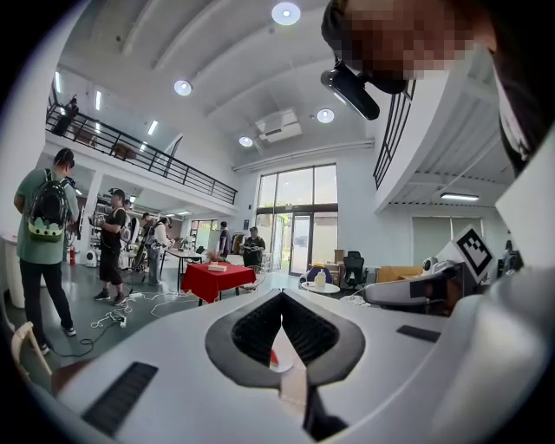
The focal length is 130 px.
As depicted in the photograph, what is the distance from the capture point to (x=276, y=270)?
4.950m

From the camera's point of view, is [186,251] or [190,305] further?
[186,251]

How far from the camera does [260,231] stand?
546.5 centimetres

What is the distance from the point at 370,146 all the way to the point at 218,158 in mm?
6166

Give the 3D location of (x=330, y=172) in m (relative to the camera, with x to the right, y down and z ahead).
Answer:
(1.938, -2.031, 4.635)

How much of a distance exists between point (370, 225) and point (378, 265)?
121.2 centimetres

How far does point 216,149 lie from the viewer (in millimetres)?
5078

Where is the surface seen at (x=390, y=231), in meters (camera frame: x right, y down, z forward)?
(3.288, 0.195, 3.243)

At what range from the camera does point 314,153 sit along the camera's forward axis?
15.150 feet

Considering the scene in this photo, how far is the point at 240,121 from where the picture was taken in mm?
4418

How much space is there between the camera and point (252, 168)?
19.154ft

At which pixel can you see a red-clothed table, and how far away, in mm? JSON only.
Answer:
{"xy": [217, 279], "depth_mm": 1338}

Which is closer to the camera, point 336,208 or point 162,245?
point 162,245

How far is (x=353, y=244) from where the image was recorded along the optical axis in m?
3.748

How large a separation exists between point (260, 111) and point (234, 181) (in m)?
3.382

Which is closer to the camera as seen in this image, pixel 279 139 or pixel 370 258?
pixel 370 258

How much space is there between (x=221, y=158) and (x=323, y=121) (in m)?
4.520

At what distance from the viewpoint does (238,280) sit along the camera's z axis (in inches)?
64.71
